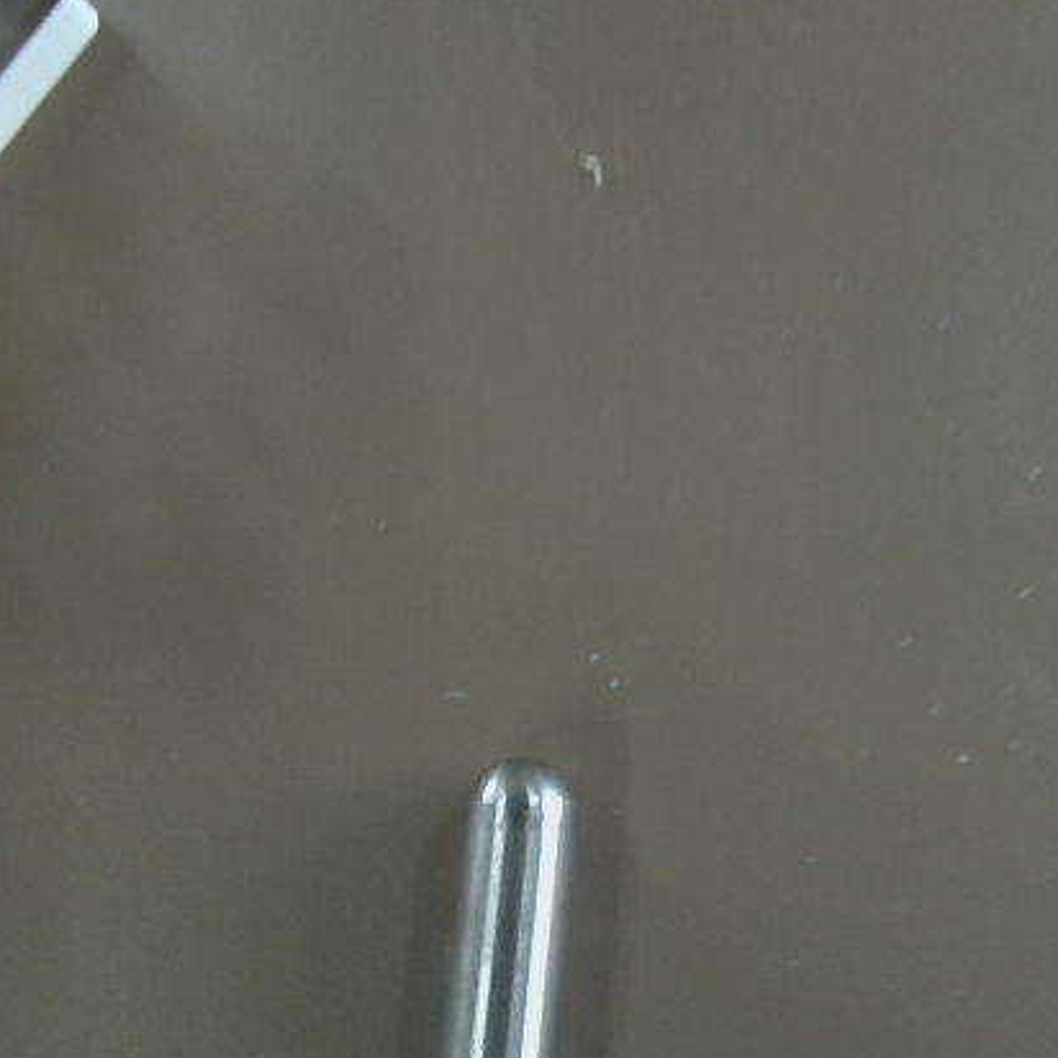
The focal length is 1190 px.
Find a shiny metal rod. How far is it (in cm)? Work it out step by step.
Position in the image: (499, 1028)
Edge pixels: (460, 914), (562, 923)
Size in the image = √((562 - 460)² + (923 - 914)²) = 102 px
Actual size ≈ 2.2 cm
Distance from the camera = focal length × actual size / size in the image = 1190 × 2.2 / 102 = 25.7 cm
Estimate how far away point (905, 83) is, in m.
0.279
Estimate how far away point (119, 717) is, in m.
0.264
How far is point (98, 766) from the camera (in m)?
0.263
